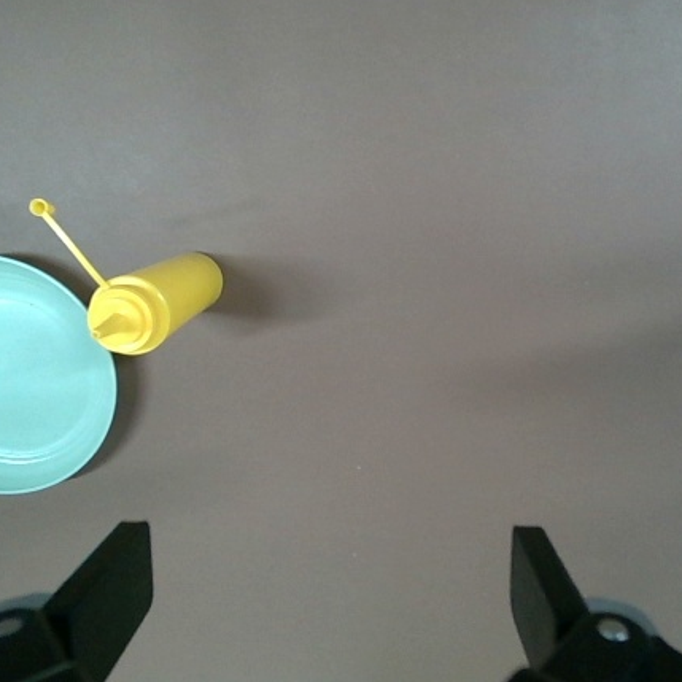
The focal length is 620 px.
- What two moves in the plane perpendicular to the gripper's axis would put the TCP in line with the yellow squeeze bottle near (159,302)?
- Left by 11.6 centimetres, up by 4.4 centimetres.
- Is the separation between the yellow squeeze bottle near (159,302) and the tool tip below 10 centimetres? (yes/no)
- No.
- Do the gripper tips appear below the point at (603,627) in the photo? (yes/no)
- No.
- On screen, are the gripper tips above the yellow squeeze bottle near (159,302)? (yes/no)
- No.
